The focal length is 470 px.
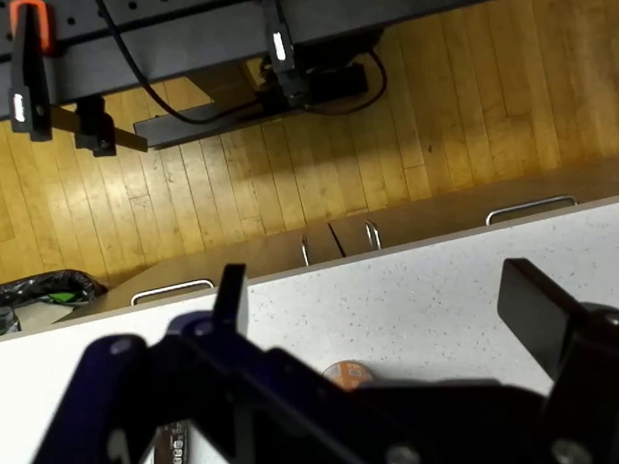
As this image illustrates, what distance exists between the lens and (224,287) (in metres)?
0.138

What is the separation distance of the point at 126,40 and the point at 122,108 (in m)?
0.927

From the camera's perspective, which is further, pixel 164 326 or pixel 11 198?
pixel 11 198

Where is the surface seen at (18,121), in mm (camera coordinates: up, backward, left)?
(79, -329, 209)

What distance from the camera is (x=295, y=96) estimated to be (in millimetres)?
399

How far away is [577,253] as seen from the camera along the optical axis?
44.9 cm

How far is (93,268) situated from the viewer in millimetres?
1291

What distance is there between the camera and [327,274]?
17.51 inches

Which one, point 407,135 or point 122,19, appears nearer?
point 122,19

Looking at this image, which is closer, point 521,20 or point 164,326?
point 164,326

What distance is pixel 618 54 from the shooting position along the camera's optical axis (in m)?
1.259

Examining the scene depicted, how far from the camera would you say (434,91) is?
4.148ft

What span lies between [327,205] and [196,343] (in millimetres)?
1187

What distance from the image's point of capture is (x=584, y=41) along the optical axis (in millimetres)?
1255

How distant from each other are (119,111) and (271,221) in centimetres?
49.2

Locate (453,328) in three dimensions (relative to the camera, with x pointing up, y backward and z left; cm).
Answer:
(-9.1, -45.2, -13.5)

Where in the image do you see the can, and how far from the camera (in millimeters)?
[347, 374], 422 millimeters

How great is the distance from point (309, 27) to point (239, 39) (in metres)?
0.056
